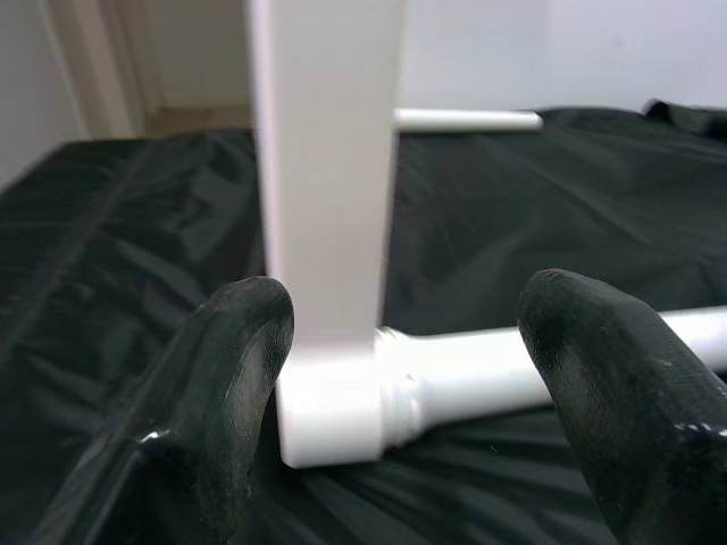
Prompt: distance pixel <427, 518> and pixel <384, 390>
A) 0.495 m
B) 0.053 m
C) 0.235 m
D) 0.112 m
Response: B) 0.053 m

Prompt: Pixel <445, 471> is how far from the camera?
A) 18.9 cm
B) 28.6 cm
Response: A) 18.9 cm

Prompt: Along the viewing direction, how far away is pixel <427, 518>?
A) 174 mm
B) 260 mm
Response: A) 174 mm

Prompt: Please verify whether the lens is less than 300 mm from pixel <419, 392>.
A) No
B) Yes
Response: B) Yes

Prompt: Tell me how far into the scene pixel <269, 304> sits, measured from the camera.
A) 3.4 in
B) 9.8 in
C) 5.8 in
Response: A) 3.4 in

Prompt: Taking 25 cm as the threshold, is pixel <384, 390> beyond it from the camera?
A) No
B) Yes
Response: A) No

